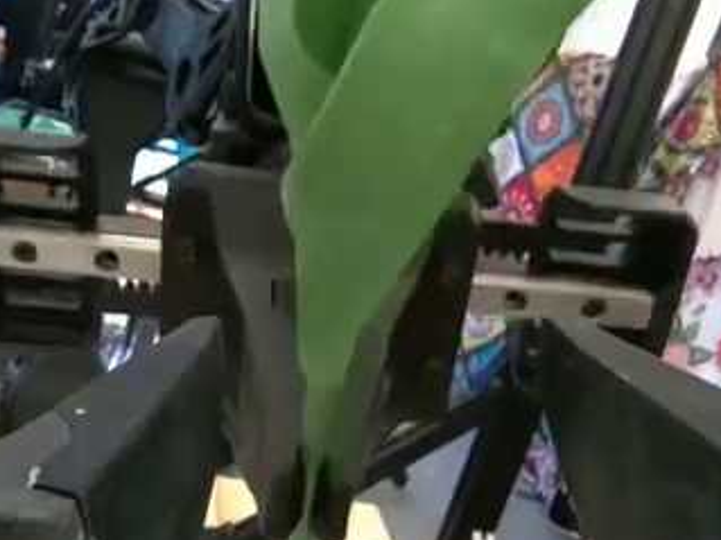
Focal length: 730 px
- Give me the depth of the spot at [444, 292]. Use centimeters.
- 17.0 cm
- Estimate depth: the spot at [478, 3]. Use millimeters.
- 73 mm
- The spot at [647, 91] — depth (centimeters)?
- 55.1 cm
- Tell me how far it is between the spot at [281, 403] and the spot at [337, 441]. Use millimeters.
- 15 mm
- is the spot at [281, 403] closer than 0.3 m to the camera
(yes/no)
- yes
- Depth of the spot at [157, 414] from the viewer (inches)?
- 2.9 in
